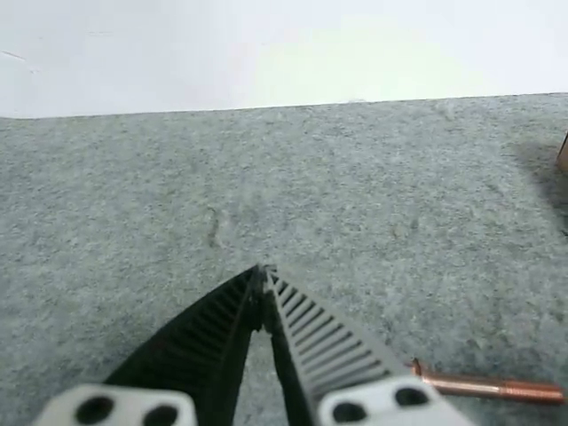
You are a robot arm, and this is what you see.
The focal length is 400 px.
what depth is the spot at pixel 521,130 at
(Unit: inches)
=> 14.6 in
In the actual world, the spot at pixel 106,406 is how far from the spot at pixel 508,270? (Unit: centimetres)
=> 24.8 cm
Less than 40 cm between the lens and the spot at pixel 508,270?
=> Yes
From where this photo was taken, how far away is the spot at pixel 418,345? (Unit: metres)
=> 0.216 m
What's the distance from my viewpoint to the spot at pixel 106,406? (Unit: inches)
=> 2.8 in
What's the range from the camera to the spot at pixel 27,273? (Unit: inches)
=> 11.2 in
